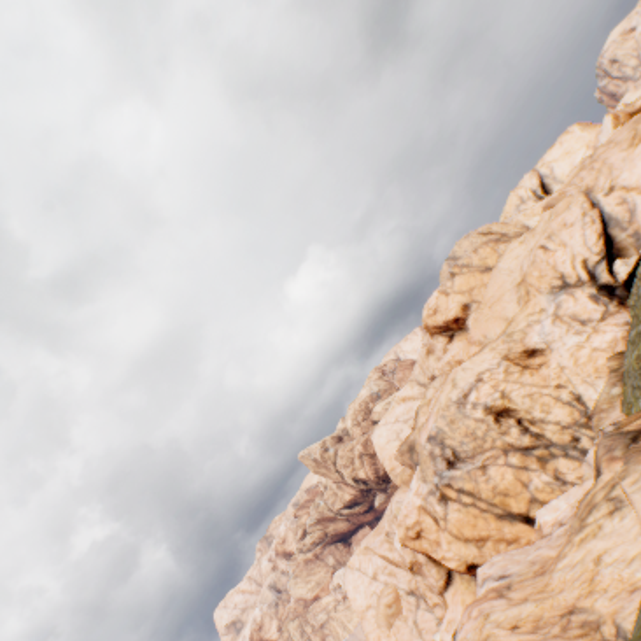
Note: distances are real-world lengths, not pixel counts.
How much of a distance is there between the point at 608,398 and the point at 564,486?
7.90 meters

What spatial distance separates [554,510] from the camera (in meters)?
40.8

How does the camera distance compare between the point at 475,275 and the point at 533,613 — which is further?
the point at 475,275

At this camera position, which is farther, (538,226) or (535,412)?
(538,226)

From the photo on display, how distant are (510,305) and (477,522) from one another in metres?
22.2

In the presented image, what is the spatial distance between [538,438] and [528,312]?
12958mm

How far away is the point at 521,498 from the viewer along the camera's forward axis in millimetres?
48691

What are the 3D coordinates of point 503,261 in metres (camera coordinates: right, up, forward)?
(18.82, 5.40, 64.49)

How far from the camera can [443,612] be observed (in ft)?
194

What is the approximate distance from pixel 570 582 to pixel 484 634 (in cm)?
505

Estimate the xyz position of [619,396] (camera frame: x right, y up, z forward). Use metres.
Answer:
(21.31, -6.05, 44.05)

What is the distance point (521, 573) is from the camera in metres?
34.1

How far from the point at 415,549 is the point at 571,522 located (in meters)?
24.5

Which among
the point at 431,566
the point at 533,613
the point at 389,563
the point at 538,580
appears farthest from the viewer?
the point at 389,563

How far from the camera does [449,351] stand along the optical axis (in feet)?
238

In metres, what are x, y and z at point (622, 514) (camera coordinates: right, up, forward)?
(15.14, -10.10, 29.90)

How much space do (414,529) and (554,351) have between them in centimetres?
2138

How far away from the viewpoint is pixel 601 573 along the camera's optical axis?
27848mm

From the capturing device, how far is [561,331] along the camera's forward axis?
53.0 metres

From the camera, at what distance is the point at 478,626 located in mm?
29548

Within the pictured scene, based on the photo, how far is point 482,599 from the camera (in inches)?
1271

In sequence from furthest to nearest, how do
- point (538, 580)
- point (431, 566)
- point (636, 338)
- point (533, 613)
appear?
point (431, 566) > point (636, 338) > point (538, 580) > point (533, 613)

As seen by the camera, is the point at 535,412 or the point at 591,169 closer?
the point at 535,412
